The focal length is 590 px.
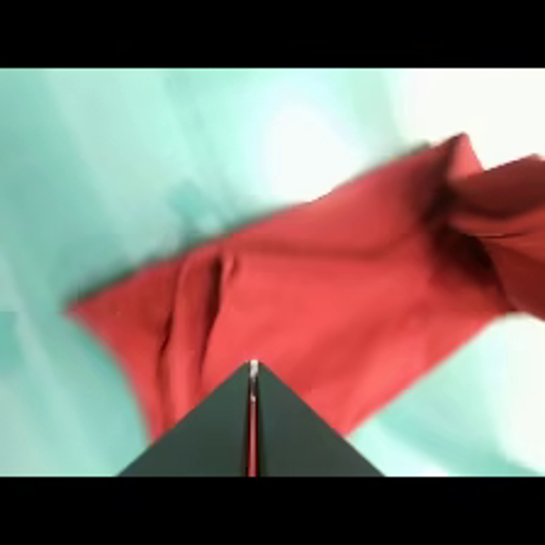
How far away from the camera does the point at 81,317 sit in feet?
1.061

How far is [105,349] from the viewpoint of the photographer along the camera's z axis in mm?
332

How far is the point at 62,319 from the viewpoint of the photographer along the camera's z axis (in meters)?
0.319
